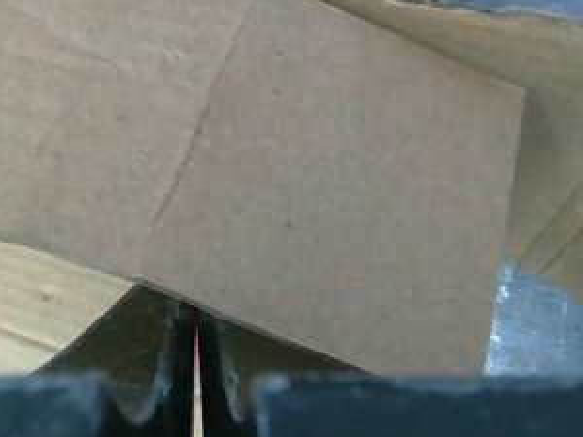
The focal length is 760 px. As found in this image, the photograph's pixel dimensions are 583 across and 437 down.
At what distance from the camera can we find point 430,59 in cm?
10.1

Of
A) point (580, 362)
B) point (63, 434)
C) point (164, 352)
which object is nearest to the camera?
point (63, 434)

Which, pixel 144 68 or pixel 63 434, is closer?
pixel 63 434

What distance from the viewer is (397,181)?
94 millimetres

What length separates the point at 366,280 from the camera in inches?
3.51

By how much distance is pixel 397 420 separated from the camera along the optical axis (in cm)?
3.5

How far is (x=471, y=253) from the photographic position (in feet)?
0.306

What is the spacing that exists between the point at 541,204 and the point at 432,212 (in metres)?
0.045

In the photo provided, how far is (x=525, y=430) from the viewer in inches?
1.38

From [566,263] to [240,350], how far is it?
8.0cm

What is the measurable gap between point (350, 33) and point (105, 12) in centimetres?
3.2

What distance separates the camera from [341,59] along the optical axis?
97 millimetres

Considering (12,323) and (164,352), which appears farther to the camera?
(12,323)

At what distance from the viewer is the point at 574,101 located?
10.8cm

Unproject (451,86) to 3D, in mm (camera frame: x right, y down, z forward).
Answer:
(21, -17, 101)

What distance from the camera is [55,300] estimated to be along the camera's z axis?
0.581 feet

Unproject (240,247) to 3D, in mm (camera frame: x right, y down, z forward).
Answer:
(-6, 3, 87)

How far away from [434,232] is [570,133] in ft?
0.113

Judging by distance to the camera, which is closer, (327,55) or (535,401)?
(535,401)

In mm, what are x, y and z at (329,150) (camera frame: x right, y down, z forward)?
(4, -8, 93)

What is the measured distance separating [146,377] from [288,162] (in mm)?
30

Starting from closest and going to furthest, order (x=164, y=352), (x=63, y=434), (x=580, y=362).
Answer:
(x=63, y=434) → (x=164, y=352) → (x=580, y=362)

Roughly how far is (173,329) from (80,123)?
28 millimetres
